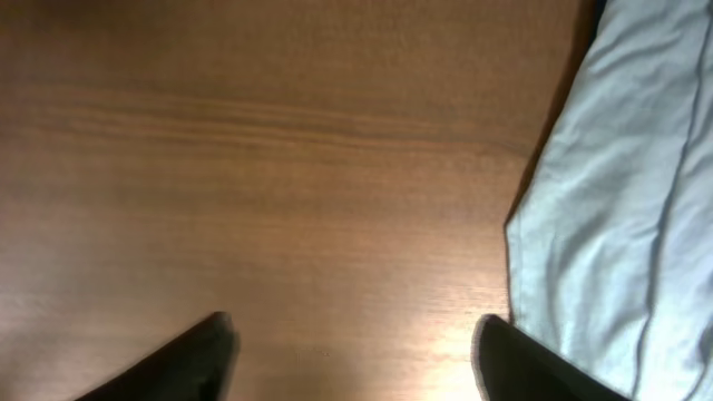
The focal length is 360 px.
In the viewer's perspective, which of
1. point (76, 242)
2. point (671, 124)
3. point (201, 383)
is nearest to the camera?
point (201, 383)

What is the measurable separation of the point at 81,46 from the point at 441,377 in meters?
0.424

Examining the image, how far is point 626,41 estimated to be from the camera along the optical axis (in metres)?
0.285

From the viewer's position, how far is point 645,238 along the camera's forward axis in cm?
29.9

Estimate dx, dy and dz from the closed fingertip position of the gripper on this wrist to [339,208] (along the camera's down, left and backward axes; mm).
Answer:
(-27, 12, -221)

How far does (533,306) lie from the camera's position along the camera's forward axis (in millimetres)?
328

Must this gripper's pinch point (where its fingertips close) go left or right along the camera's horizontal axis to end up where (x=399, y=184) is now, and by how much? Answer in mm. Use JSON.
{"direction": "right", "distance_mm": 40}

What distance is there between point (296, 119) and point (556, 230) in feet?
0.807

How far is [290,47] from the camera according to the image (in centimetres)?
29.7

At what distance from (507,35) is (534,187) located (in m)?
0.132

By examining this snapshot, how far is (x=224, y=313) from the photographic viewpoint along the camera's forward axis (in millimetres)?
323

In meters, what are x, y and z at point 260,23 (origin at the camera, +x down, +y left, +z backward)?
(-0.144, 0.076, -0.294)

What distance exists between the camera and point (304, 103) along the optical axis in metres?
0.303

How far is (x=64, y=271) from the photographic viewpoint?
12.22 inches

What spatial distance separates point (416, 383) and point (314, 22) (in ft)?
1.099

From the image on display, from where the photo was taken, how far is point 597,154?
298 millimetres

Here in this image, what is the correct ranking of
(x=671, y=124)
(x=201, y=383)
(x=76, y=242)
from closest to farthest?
(x=201, y=383), (x=671, y=124), (x=76, y=242)

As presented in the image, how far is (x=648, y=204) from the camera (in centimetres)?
29.5

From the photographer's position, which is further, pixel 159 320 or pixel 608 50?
pixel 159 320

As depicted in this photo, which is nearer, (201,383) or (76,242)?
(201,383)

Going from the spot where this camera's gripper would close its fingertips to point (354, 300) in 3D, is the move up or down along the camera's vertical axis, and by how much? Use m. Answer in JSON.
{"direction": "down", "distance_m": 0.056}

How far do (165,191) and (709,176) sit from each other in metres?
0.445

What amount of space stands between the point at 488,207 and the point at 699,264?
17.4cm

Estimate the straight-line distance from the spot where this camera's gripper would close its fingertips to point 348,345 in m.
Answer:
0.257

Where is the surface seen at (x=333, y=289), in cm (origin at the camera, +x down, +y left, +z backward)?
(8.0, 1.7, -32.4)

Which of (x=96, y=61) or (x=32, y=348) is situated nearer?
(x=96, y=61)

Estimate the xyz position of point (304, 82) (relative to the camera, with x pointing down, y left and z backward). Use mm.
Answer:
(-97, 40, -301)
